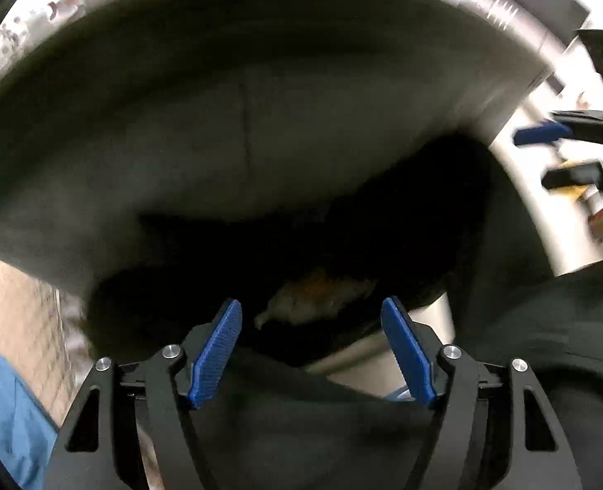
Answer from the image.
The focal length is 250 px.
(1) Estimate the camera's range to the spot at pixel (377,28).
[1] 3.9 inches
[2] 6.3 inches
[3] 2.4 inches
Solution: [1]
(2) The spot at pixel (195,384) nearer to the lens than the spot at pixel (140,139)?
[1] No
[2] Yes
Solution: [2]
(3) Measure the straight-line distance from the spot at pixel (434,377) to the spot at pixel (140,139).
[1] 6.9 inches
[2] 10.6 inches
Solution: [1]
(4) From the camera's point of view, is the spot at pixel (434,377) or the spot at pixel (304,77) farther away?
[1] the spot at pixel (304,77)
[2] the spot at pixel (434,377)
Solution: [1]
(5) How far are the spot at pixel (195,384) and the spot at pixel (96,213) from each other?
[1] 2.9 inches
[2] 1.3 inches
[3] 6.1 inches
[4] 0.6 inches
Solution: [3]
